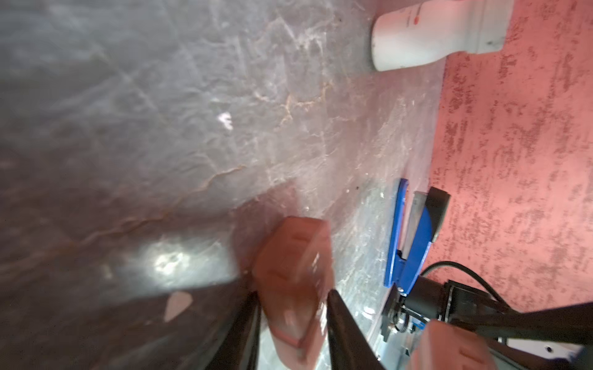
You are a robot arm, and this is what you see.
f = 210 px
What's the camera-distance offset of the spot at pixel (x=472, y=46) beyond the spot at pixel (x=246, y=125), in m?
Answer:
About 0.046 m.
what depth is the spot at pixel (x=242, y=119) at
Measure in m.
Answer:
About 0.077 m from the camera.
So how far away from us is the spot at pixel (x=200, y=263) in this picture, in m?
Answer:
The depth is 0.073 m.
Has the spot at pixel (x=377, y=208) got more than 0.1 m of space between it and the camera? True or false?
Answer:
True
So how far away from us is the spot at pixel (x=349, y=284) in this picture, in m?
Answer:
I'd estimate 0.198 m.
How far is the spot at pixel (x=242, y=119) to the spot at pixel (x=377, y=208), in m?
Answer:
Approximately 0.195 m.
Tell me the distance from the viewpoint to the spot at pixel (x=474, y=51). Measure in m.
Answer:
It's roughly 0.129 m from the lens.
